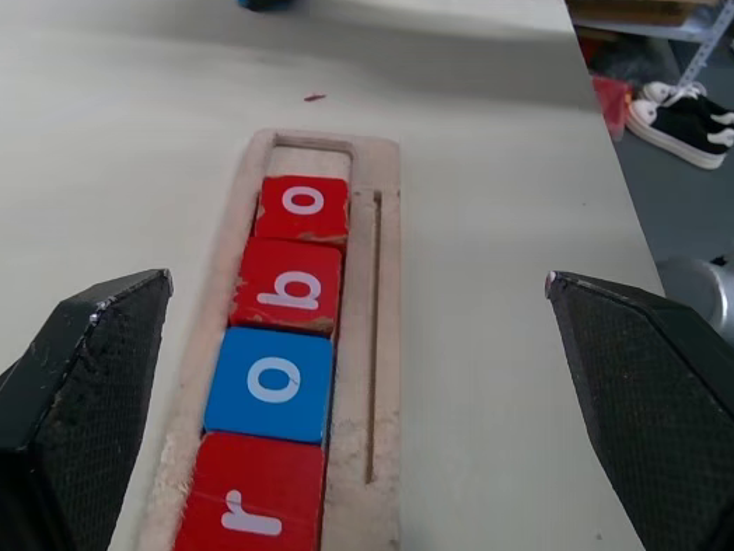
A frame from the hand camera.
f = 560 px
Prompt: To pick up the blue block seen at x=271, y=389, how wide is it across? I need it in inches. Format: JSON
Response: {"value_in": 1.2}

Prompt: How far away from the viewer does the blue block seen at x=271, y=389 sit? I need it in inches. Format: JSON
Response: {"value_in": 5.9}

